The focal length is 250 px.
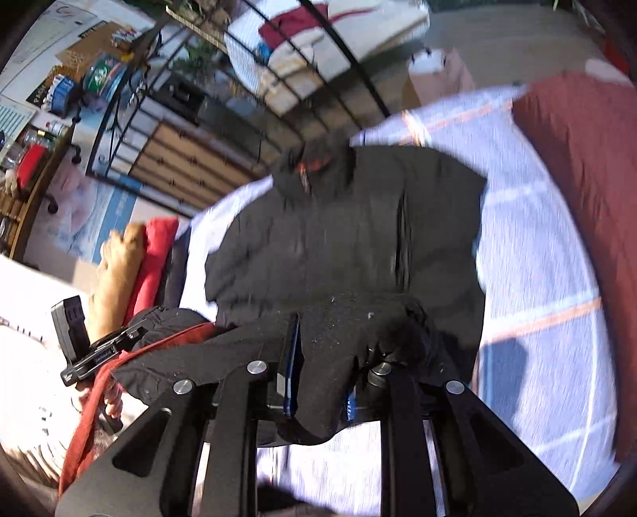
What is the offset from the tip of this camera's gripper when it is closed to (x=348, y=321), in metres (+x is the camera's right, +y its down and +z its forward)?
(0.012, -0.013, -0.035)

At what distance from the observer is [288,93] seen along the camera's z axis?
1082 mm

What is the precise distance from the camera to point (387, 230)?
283 mm

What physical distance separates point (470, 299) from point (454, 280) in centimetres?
3.0

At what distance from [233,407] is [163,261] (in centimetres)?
70.0

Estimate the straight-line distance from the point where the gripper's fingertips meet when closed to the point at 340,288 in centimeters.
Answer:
18.3

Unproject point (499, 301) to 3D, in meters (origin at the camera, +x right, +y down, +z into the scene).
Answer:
(0.205, 0.043, 0.217)

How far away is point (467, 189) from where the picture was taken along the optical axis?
0.834ft

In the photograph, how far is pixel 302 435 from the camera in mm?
70

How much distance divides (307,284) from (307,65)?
1172mm

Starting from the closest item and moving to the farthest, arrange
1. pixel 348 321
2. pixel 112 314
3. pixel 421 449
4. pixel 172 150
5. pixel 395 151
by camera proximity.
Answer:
1. pixel 421 449
2. pixel 348 321
3. pixel 395 151
4. pixel 112 314
5. pixel 172 150

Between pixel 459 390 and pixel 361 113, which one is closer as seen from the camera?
pixel 459 390

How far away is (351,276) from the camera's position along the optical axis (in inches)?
11.87

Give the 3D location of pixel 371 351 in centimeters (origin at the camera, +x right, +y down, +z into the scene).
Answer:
(2.0, 3.2, 8.3)

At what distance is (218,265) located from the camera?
455mm

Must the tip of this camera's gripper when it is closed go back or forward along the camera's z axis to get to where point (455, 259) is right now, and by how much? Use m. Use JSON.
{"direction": "forward", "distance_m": 0.116}

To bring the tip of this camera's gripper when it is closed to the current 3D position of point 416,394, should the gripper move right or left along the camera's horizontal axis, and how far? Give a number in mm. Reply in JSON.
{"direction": "right", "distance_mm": 30}

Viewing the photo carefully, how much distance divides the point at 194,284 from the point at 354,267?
0.485 meters

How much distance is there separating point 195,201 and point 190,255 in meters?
0.774

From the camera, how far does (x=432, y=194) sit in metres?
0.271

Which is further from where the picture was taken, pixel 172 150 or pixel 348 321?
pixel 172 150

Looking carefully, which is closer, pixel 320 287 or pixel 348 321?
pixel 348 321

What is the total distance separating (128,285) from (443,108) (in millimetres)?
843

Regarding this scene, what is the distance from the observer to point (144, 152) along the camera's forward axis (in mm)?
916

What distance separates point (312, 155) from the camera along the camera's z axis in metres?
0.396

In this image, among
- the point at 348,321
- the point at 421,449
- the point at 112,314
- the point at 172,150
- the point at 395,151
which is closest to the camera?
the point at 421,449

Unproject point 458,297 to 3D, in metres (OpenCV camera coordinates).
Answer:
(0.155, 0.038, 0.234)
